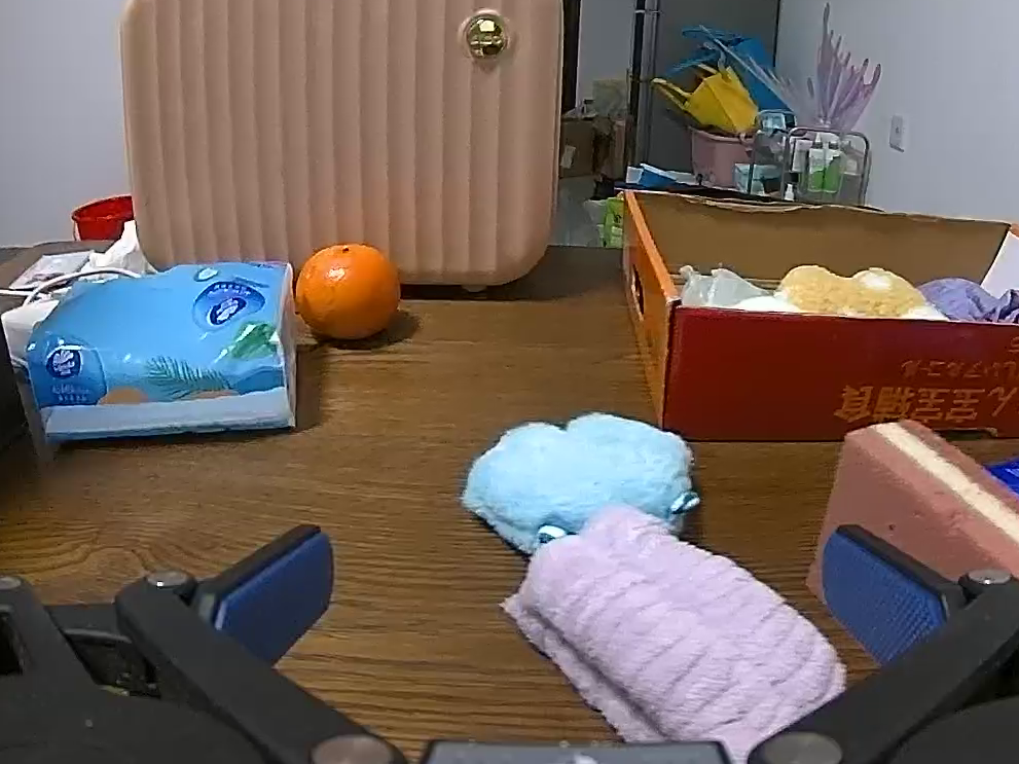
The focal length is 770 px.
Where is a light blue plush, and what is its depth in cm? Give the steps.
Pixel: (580, 474)
Opposite edges: (460, 499), (693, 463)
Size in the image = sqrt((693 - 460)^2 + (499 - 463)^2) = 236 px
True size: about 9.2 cm
Distance from the camera = focal length * true size / size in the image = 770 * 9.2 / 236 = 30.0 cm
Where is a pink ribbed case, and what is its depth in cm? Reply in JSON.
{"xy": [343, 130], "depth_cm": 46.3}
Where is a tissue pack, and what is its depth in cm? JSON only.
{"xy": [164, 351], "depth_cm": 32.1}
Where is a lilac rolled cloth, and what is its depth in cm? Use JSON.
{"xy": [678, 633], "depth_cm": 19.2}
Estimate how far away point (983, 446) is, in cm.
37.1
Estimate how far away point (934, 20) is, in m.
1.59
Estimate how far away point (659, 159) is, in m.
3.09
